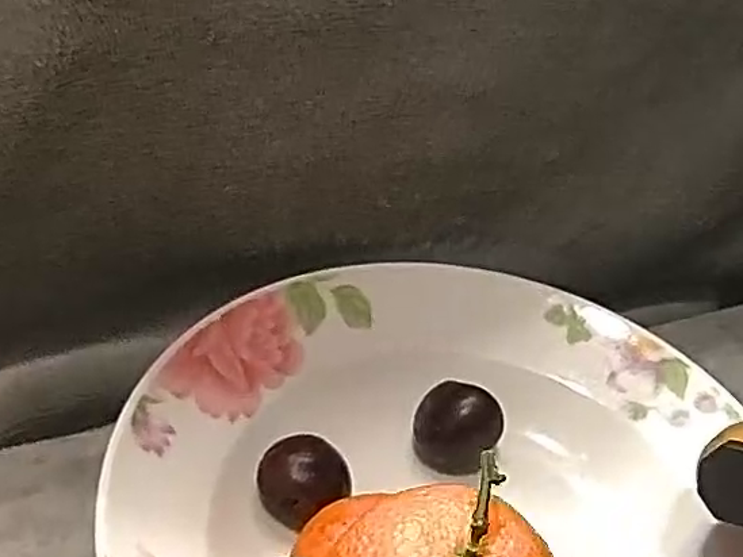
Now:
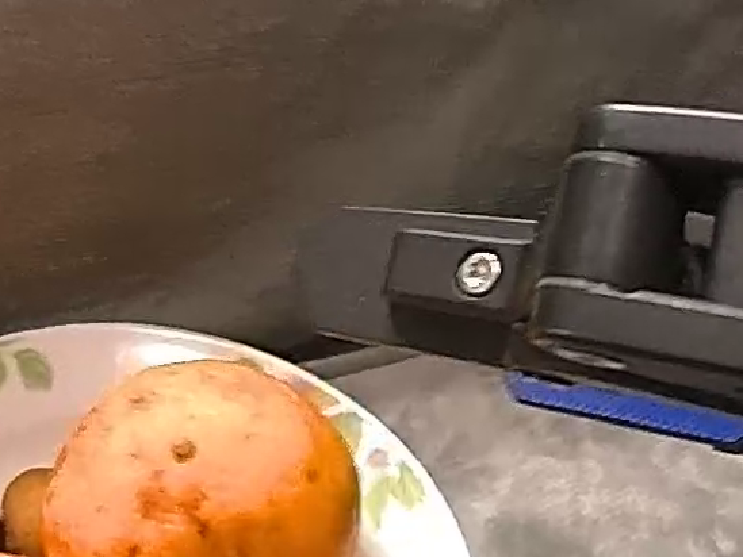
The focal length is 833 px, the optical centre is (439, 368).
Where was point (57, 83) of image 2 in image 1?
[447, 13]
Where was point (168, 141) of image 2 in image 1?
[526, 86]
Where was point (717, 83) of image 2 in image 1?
out of view
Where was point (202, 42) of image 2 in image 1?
out of view
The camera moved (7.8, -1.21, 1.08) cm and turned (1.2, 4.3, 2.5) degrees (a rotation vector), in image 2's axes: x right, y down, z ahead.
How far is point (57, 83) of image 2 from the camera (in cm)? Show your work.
Match in image 1: (447, 13)
Lens distortion: too large to triangulate
Depth ≈ 18.1 cm
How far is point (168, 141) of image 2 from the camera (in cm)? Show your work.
Match in image 1: (526, 86)
Lens distortion: too large to triangulate
Depth ≈ 21.3 cm
